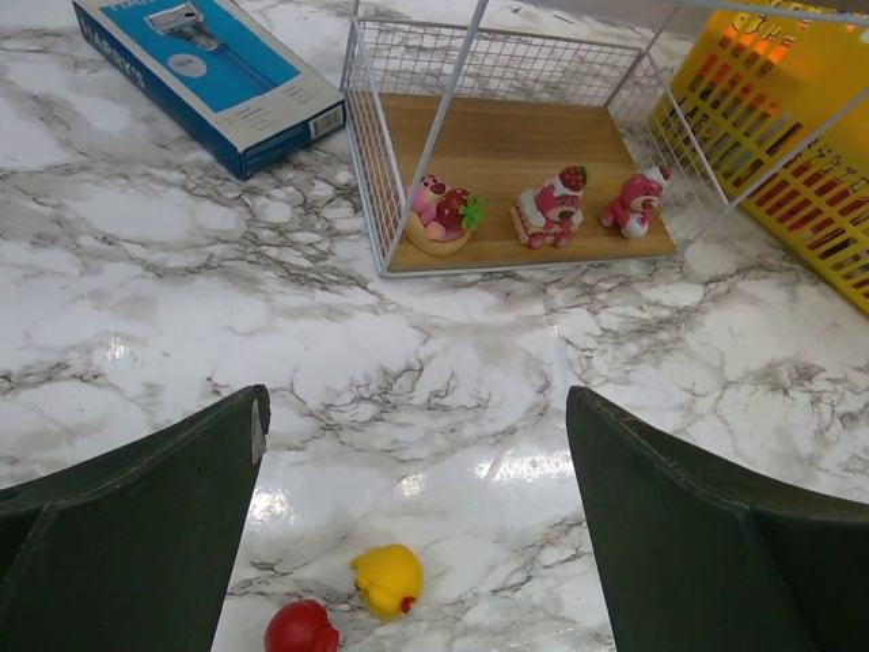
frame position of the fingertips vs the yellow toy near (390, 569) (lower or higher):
higher
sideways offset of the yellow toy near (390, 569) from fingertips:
2 centimetres to the left
